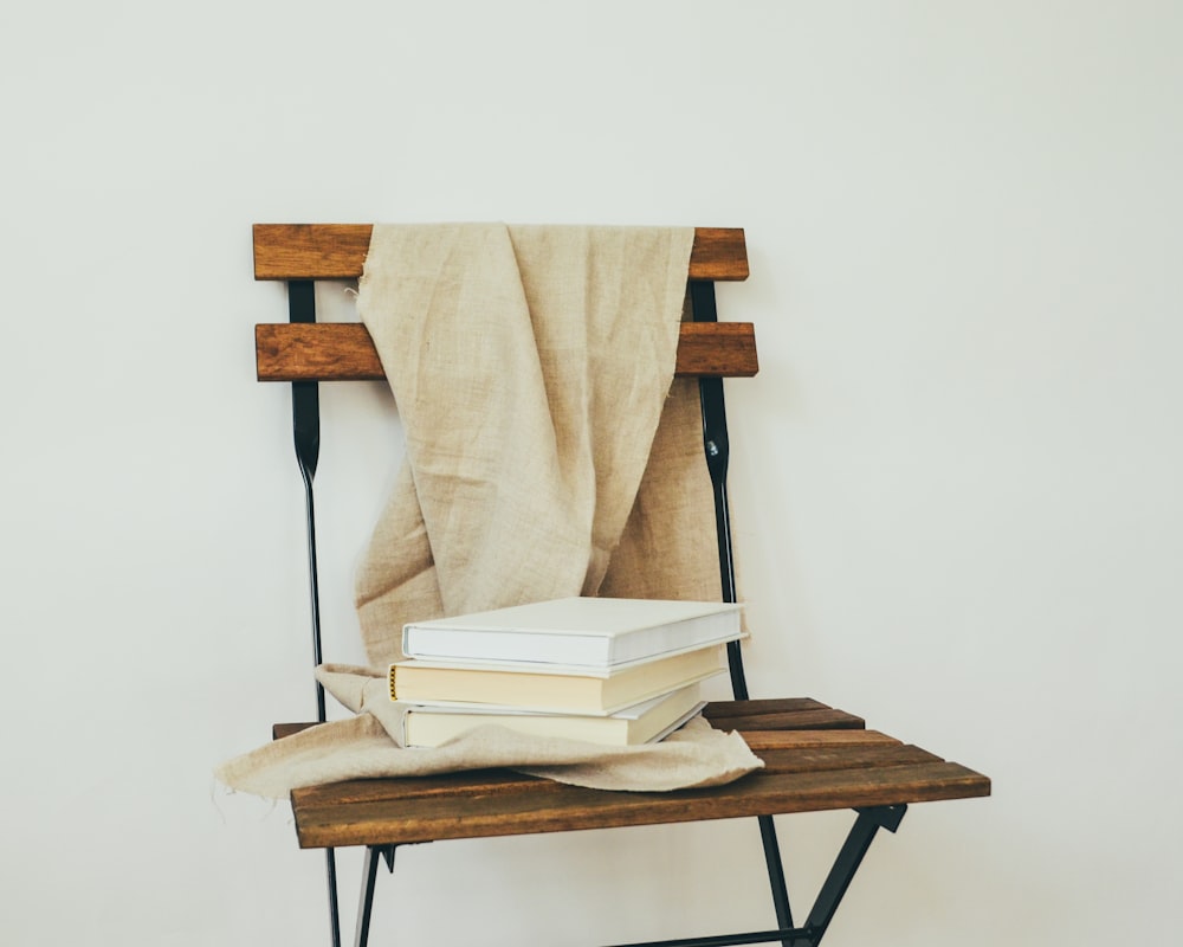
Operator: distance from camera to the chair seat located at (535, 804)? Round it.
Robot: 110 cm
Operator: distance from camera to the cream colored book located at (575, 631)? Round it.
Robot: 114 cm
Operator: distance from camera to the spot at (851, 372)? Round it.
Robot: 158 cm
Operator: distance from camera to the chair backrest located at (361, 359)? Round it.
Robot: 142 cm
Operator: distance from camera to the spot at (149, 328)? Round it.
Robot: 143 cm
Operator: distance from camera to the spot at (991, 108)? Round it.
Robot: 163 cm
